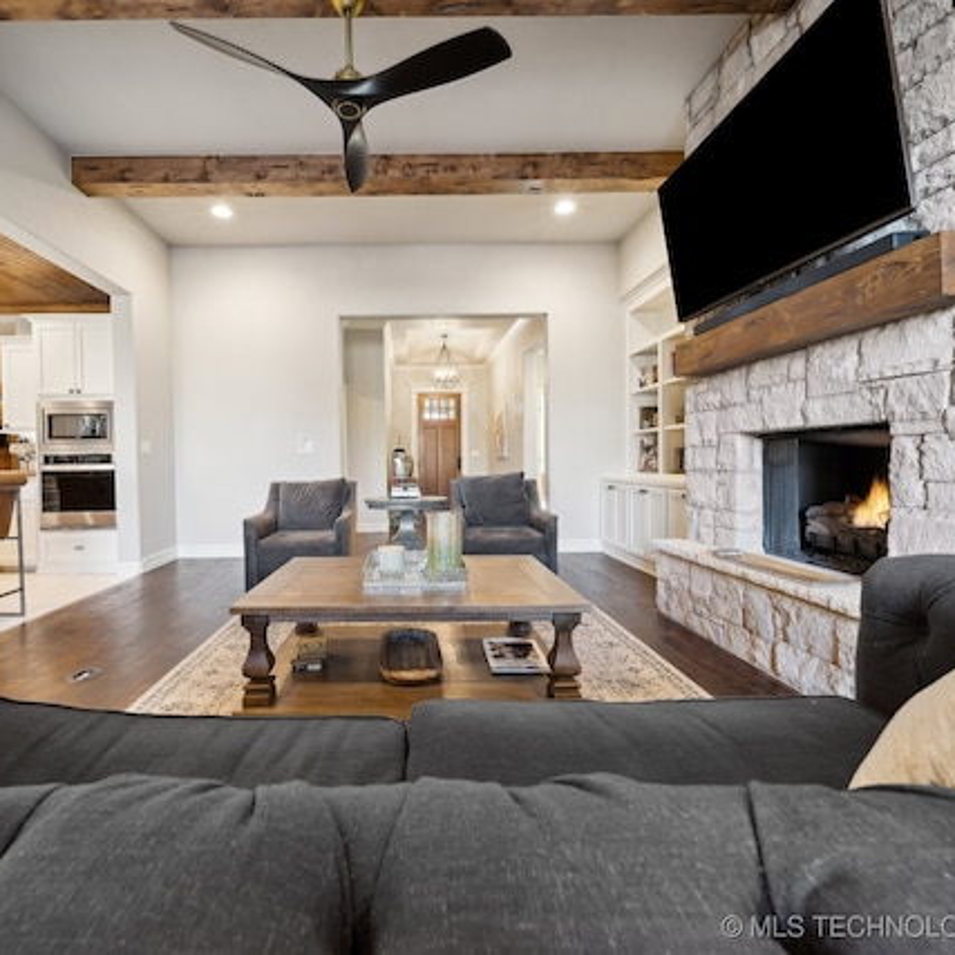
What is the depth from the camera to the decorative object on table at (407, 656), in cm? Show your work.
Edges: (379, 656), (442, 656)
True size parallel to the image plane ≈ 23.4 cm
Size in the image = 442 - 379 = 63 px
Focal length ≈ 580 px
Distance from the camera = focal length * true size / size in the image = 580 * 23.4 / 63 = 215.4 cm
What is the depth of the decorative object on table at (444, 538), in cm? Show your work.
Edges: (444, 509), (445, 575)
True size parallel to the image plane ≈ 27.5 cm
Size in the image = sqrt((445 - 444)^2 + (575 - 509)^2) = 66 px
Distance from the camera = focal length * true size / size in the image = 580 * 27.5 / 66 = 241.7 cm
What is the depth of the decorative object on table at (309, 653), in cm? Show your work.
Edges: (318, 628), (318, 673)
True size parallel to the image plane ≈ 17.4 cm
Size in the image = 673 - 628 = 45 px
Distance from the camera = focal length * true size / size in the image = 580 * 17.4 / 45 = 224.3 cm
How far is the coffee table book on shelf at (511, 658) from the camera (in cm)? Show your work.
Edges: (484, 655), (544, 655)
True size parallel to the image plane ≈ 23.7 cm
Size in the image = 544 - 484 = 60 px
Distance from the camera = focal length * true size / size in the image = 580 * 23.7 / 60 = 229.1 cm
